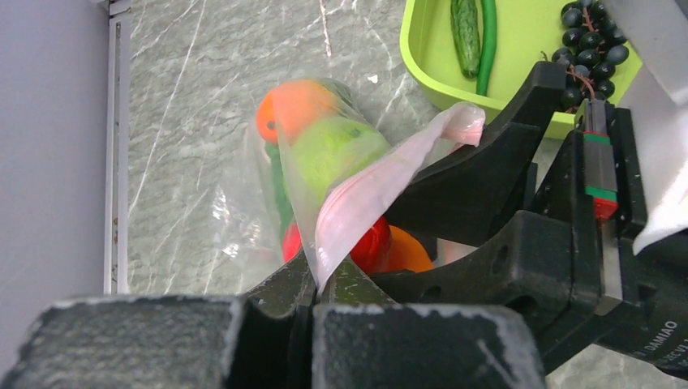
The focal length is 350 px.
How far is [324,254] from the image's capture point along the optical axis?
0.108 metres

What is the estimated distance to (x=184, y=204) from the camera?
0.410m

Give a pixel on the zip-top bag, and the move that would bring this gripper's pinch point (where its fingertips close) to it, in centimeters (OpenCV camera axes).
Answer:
[243,203], offset (-10.6, -0.9, 24.6)

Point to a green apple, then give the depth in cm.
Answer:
(333,150), 24.2 cm

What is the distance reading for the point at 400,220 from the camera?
0.195 m

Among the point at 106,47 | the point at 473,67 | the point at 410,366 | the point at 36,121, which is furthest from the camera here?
the point at 106,47

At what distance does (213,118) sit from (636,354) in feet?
1.440

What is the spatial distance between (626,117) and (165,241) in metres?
0.423

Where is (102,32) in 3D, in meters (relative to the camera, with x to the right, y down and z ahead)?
(-0.372, -0.254, 0.536)

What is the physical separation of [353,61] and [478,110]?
0.301 m

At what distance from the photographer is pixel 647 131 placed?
0.097 m

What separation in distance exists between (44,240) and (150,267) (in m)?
0.114

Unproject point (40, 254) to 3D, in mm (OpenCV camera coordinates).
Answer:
(-326, 62, 372)

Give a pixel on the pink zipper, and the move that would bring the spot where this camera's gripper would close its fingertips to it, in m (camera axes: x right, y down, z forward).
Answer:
(382, 182), offset (0.020, -0.023, -0.023)

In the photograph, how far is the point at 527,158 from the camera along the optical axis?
14.4 centimetres

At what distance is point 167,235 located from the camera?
1.323 feet

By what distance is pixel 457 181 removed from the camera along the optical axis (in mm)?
162

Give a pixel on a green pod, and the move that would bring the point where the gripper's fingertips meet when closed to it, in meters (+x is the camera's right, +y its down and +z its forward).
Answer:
[488, 40], offset (0.165, -0.189, 0.232)

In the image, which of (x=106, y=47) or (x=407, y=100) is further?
(x=106, y=47)

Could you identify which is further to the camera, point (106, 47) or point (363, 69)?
point (106, 47)

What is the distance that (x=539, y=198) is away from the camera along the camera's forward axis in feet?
0.434
